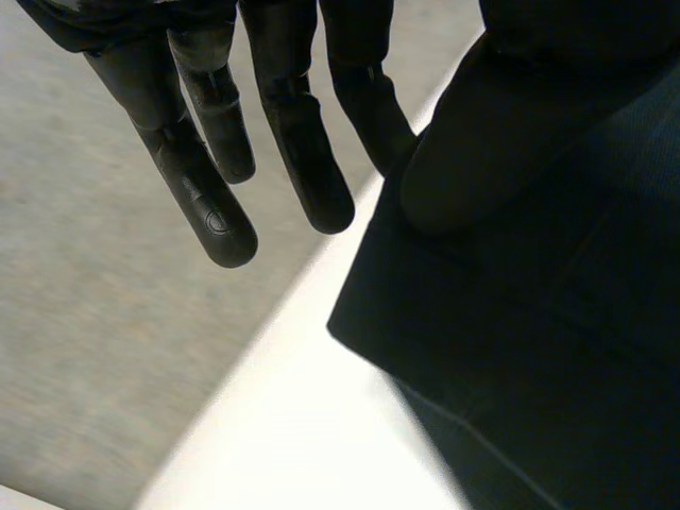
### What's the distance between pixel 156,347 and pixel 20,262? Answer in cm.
~20.9 cm

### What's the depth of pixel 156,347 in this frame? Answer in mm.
620 mm, roughly.

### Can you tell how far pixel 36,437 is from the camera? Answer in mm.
Depth: 573 mm.

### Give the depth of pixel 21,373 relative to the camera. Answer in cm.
Looks like 55.9 cm.

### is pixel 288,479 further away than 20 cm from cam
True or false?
true

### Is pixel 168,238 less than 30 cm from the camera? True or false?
false

